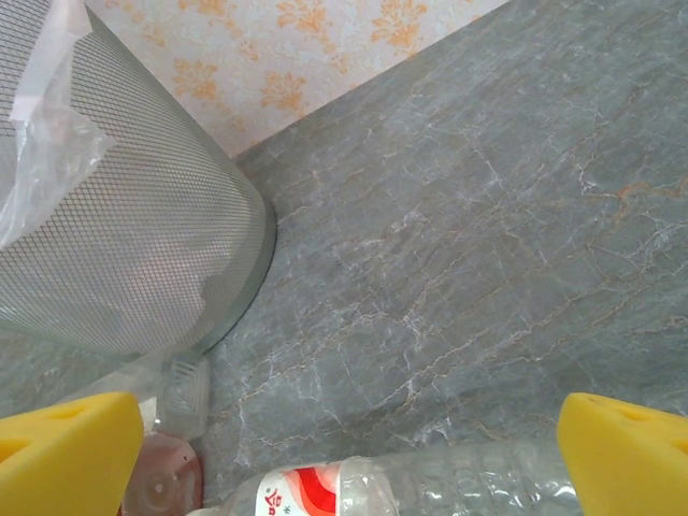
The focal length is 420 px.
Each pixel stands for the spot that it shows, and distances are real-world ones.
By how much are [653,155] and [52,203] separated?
346 millimetres

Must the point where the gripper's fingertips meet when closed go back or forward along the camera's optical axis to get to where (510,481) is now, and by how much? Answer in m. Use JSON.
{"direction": "forward", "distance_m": 0.104}

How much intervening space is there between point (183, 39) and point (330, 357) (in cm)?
35.1

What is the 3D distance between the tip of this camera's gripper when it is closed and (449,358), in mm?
173

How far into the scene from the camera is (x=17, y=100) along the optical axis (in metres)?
0.196

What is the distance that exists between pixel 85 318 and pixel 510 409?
0.948 ft

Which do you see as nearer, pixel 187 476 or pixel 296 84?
pixel 187 476

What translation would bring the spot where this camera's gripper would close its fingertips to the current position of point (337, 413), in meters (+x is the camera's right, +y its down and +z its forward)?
(-0.008, 0.069, 0.181)

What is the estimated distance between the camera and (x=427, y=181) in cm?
33.8

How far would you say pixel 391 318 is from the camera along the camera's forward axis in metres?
0.289

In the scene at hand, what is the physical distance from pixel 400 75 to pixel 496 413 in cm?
34.2

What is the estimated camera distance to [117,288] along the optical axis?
0.299 metres

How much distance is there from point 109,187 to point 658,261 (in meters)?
0.325

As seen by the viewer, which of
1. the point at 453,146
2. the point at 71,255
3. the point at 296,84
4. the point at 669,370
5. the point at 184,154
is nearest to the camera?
the point at 669,370

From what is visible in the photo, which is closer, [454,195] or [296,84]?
[454,195]

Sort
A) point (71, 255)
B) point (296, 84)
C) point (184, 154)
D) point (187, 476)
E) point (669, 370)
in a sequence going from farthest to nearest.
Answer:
point (296, 84) → point (184, 154) → point (187, 476) → point (71, 255) → point (669, 370)

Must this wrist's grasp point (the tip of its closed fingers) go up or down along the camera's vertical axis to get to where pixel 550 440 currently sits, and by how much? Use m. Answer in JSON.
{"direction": "down", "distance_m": 0.055}

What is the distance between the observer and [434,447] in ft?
0.761

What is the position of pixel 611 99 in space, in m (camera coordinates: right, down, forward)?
(0.181, -0.107, 0.287)

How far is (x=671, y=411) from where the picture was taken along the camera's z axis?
18.8cm

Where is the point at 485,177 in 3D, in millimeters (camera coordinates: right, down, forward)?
(101, -56, 309)

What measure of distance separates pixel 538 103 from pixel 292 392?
0.284 m

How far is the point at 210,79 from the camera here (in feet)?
1.496

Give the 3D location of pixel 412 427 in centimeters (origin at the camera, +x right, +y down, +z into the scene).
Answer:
(3.7, 10.1, 24.4)

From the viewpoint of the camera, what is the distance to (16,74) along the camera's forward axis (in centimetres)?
20.6

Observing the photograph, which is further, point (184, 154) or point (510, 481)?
point (184, 154)

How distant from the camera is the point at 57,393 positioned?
0.462m
